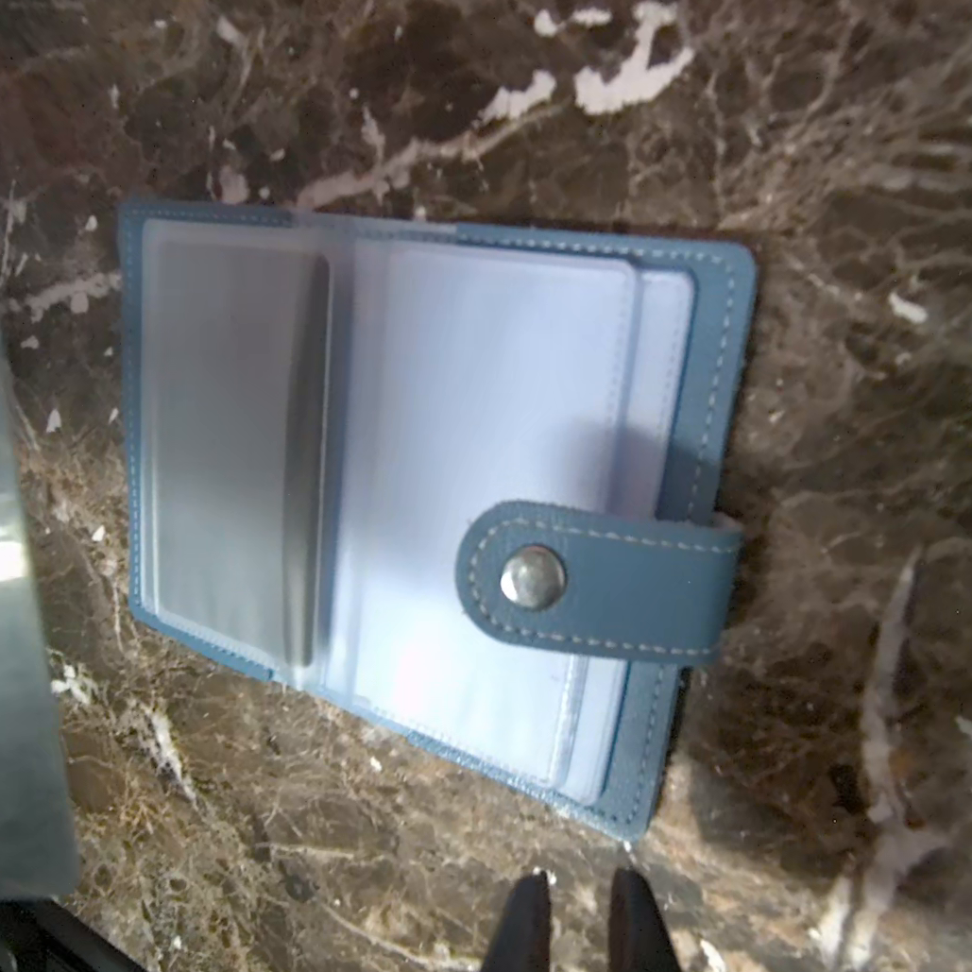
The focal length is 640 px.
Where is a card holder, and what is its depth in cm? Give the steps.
Location: (406, 402)
Endpoints: (403, 731), (440, 226)
Size in the image = √((440 − 403)² + (731 − 226)²) = 506 px
Actual size ≈ 9.9 cm
Distance from the camera = focal length × actual size / size in the image = 640 × 9.9 / 506 = 12.5 cm
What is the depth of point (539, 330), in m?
0.11
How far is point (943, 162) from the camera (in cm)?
9.4
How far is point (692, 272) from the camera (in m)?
0.10
